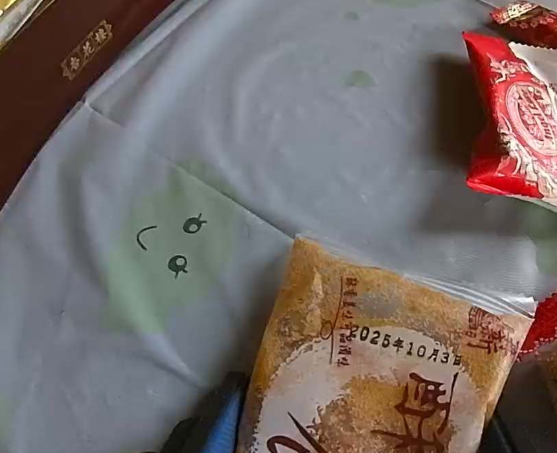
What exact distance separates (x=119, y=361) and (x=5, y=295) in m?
0.068

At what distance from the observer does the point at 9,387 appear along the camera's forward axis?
0.132 metres

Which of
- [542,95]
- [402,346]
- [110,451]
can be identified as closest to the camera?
[402,346]

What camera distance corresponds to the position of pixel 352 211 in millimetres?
140

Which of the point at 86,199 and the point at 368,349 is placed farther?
the point at 86,199

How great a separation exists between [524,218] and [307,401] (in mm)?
97

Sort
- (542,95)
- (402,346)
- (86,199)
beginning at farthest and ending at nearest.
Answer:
(86,199) → (542,95) → (402,346)

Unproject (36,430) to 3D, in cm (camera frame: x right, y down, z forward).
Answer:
(-9.2, 6.9, 12.3)

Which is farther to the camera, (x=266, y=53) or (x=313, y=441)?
(x=266, y=53)

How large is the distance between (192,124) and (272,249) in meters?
0.068

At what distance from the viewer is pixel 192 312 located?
13.3cm

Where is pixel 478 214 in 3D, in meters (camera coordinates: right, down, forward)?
(0.067, -0.005, 0.132)

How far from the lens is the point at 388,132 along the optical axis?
15.2cm

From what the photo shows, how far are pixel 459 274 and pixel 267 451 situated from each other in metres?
0.079

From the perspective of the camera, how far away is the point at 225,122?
16.7 centimetres

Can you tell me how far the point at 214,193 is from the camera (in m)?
0.152

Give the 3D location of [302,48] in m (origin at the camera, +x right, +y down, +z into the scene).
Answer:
(0.008, -0.081, 0.181)

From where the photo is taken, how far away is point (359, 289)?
10.0 cm

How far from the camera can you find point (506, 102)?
0.132 metres

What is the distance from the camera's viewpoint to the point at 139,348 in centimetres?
13.0

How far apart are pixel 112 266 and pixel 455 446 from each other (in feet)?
0.408

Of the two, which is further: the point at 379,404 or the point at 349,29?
the point at 349,29

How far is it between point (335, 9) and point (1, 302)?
20.2cm
